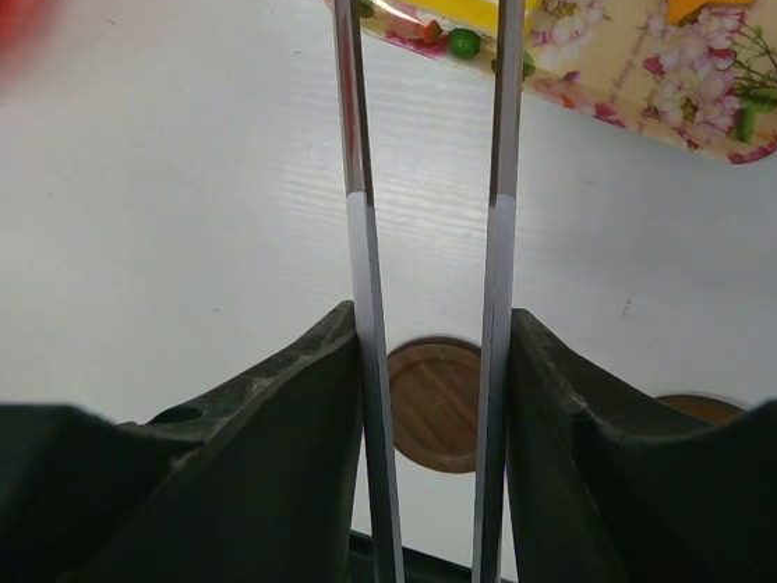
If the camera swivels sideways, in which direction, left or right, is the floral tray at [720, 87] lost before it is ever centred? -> Left.
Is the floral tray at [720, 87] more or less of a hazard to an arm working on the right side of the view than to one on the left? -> More.
